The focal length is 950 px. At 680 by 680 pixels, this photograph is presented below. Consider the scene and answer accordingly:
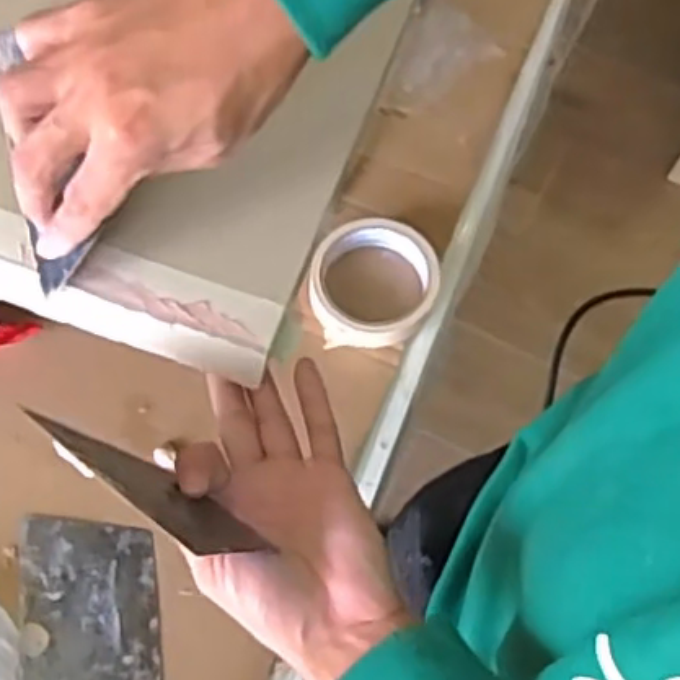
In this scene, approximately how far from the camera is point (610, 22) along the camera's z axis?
1833 mm

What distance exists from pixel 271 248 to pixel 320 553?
0.514ft

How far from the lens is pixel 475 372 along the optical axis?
150.1 cm

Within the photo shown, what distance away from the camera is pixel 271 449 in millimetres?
499

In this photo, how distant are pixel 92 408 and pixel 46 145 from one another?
30.1 centimetres

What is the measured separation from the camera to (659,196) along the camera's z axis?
1.734 metres

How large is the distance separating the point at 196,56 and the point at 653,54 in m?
1.602

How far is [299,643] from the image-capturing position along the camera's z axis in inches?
16.84

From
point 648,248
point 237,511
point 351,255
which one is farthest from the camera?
point 648,248

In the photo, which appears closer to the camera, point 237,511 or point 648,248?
point 237,511

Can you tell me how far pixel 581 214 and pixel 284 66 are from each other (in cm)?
136.6

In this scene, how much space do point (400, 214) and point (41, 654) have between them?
428 mm

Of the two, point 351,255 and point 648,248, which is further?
point 648,248

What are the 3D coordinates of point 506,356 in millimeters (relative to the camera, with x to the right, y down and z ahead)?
(256, 31, 1519)

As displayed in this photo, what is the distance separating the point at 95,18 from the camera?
1.376 ft

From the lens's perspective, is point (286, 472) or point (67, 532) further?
point (67, 532)

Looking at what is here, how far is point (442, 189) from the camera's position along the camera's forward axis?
784 millimetres

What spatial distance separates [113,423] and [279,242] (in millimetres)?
254

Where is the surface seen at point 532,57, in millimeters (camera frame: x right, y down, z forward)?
(157, -229, 848)

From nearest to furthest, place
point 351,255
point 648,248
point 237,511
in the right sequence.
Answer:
point 237,511
point 351,255
point 648,248

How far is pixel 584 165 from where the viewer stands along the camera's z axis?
5.781ft

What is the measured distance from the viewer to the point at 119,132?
0.406 metres

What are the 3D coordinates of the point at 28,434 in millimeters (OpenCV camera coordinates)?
(-227, 69, 674)
